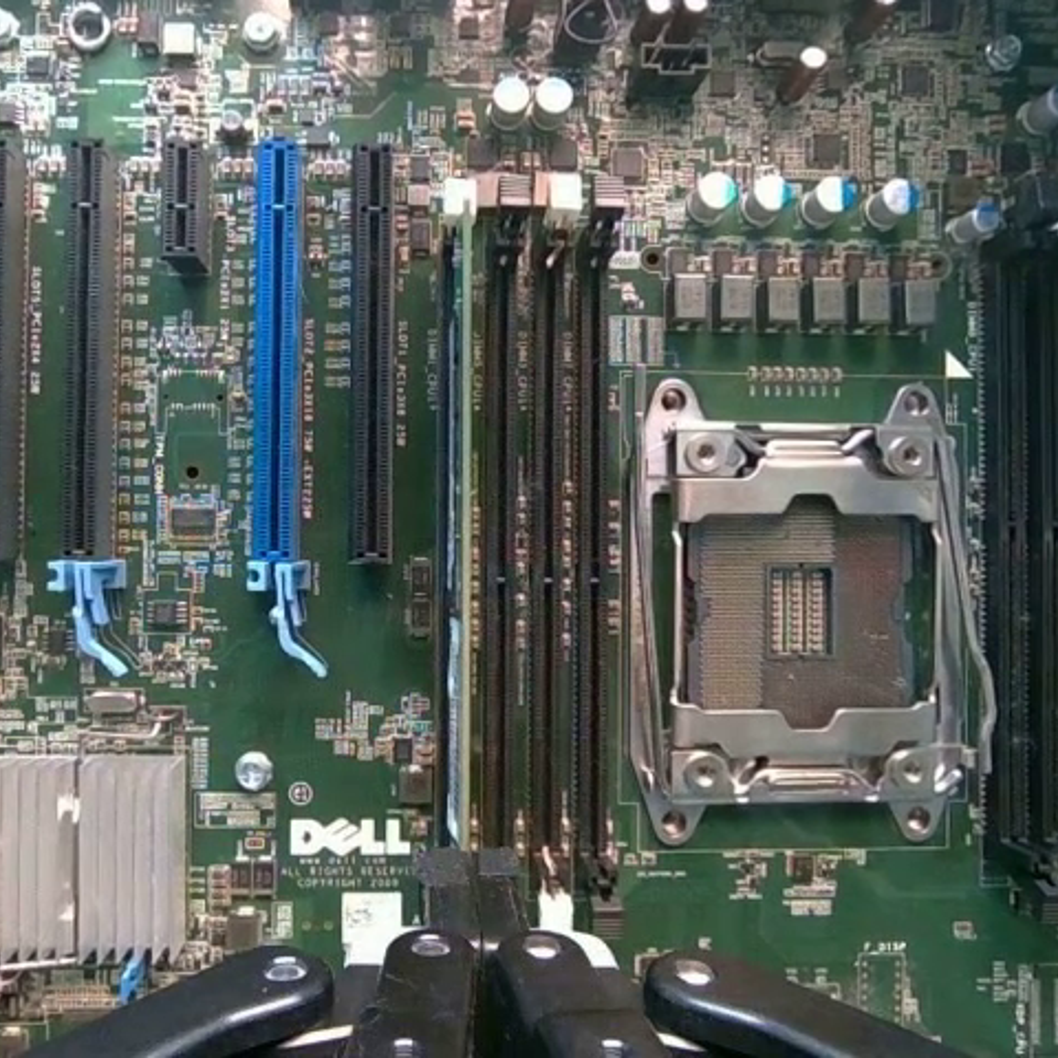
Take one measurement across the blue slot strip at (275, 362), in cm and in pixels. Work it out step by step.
Actual size ≈ 9.1 cm
Edge pixels: (275, 139), (275, 560)
Size in pixels = 560 − 139 = 421 px
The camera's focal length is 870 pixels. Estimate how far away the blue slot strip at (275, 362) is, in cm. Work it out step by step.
Distance = focal length × actual size / size in pixels = 870 × 9.1 / 421 = 18.8 cm
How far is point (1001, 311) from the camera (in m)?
0.20
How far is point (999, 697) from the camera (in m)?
0.19
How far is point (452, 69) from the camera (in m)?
0.20
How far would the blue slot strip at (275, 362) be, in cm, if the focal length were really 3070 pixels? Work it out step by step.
Distance = focal length × actual size / size in pixels = 3070 × 9.1 / 421 = 66.4 cm
